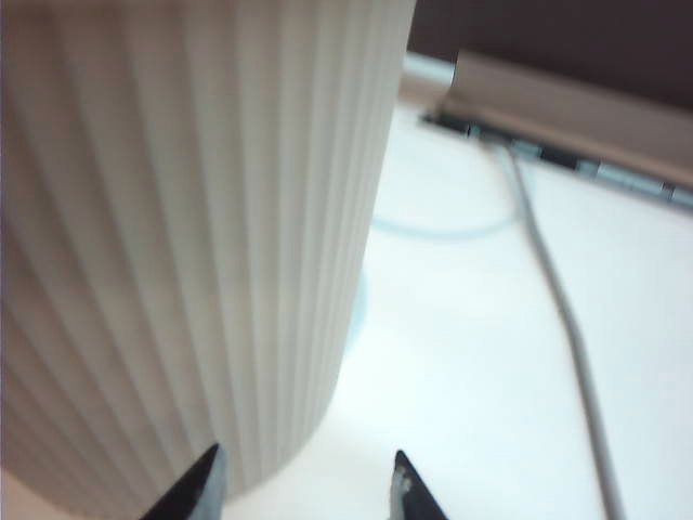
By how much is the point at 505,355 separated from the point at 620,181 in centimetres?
28.7

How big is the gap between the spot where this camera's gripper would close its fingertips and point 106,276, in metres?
0.06

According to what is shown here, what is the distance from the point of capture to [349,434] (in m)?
0.27

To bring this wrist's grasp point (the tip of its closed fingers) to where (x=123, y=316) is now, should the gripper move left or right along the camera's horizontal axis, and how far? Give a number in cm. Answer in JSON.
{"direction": "left", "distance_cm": 4.9}

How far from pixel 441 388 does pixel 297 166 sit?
0.698 ft

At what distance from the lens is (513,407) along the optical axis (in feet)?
0.96

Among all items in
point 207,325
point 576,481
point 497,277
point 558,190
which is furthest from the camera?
point 558,190

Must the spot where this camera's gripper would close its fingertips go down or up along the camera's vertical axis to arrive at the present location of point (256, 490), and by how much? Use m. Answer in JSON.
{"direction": "down", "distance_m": 0.077}

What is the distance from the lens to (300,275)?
0.512 feet

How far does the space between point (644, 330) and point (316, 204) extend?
0.30 m

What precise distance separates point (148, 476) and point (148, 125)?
15.2 centimetres

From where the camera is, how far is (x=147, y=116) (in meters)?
0.09

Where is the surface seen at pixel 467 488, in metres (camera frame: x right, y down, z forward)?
(0.059, 0.118, 0.254)

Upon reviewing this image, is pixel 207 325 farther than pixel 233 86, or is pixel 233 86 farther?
pixel 207 325

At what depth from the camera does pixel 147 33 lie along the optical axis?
0.274 ft

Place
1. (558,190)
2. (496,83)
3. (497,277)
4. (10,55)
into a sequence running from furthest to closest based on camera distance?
(496,83) → (558,190) → (497,277) → (10,55)

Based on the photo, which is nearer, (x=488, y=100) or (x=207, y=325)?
(x=207, y=325)

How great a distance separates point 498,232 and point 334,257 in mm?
285

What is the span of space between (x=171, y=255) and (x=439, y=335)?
24.1 cm

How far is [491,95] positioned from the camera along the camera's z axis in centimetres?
59.7

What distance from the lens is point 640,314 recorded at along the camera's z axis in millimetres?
359

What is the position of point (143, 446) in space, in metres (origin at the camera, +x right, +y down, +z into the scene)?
(-0.073, 0.066, 0.173)

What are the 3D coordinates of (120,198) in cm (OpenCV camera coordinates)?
(-4.7, -1.2, 10.1)

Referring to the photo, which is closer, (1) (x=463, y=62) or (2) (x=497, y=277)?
(2) (x=497, y=277)

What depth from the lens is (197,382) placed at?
0.516 feet

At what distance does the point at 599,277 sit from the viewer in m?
0.39

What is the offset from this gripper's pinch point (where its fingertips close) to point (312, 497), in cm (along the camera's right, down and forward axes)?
(-1.1, 8.1, 14.8)
